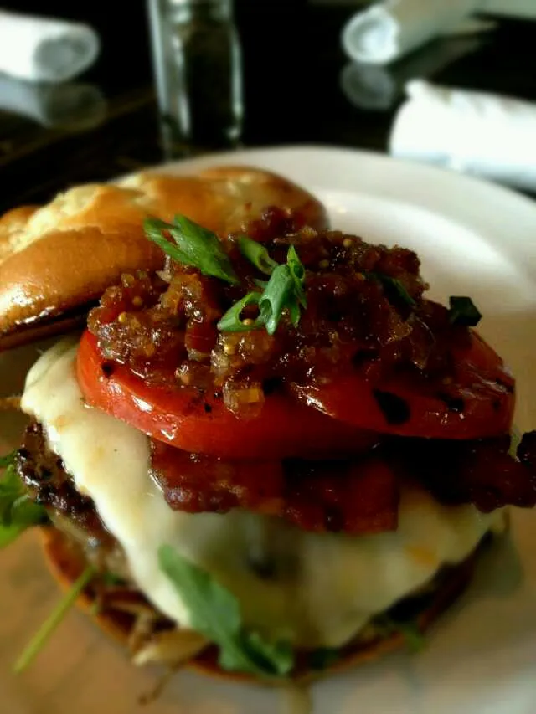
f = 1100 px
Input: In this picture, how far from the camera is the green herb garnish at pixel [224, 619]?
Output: 9.6 inches.
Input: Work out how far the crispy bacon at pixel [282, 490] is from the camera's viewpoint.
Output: 10.2 inches.
